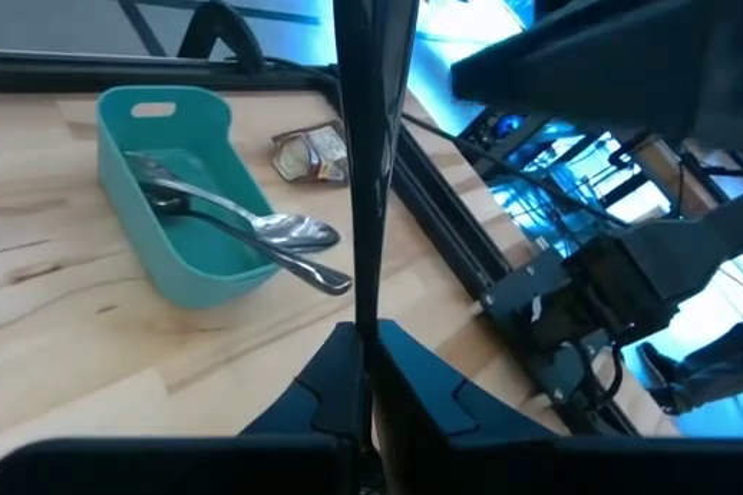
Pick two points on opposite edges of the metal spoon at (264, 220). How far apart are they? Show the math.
Physical size ≈ 14.1 cm
Endpoints: (147, 176), (332, 246)
Size in pixels = √((332 - 147)² + (246 - 176)²) = 198 px
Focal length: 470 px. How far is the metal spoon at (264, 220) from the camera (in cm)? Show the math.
Depth = focal length · physical size / size in pixels = 470 · 14.1 / 198 = 33.5 cm
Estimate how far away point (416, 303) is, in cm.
43.6
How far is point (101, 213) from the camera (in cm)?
31.7
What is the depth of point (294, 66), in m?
0.519
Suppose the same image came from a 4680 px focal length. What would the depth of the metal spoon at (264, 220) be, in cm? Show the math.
Depth = focal length · physical size / size in pixels = 4680 · 14.1 / 198 = 333.3 cm
